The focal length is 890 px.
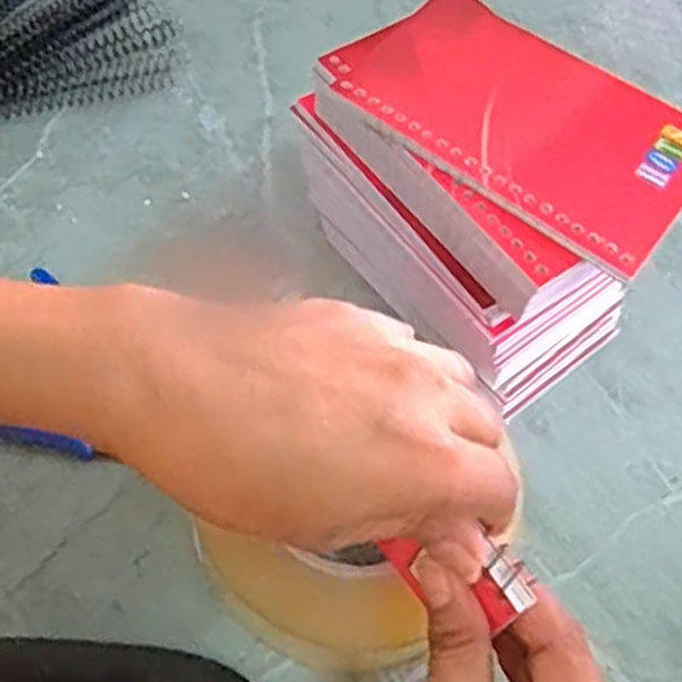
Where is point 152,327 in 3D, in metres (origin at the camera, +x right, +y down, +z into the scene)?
(-0.050, -0.004, 0.231)

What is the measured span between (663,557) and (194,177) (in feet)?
0.976

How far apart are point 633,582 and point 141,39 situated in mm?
401

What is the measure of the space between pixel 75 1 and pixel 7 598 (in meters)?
0.356

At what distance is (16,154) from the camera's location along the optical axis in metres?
0.490

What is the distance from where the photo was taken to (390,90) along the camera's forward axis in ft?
1.128

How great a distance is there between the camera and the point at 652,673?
399 millimetres

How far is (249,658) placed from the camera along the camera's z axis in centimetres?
38.4

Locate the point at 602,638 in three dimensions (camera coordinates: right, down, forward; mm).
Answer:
(107, 121, 404)

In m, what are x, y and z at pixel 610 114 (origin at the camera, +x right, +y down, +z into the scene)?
(0.103, -0.089, 0.348)

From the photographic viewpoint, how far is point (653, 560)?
418 millimetres

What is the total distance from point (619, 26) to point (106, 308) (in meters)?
0.475

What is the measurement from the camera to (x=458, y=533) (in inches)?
10.43

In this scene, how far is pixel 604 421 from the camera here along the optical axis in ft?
1.464

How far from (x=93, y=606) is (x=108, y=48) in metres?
0.325

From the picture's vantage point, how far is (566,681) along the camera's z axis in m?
0.275

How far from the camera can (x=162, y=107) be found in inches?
20.27

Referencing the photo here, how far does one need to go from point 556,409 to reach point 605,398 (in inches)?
0.99
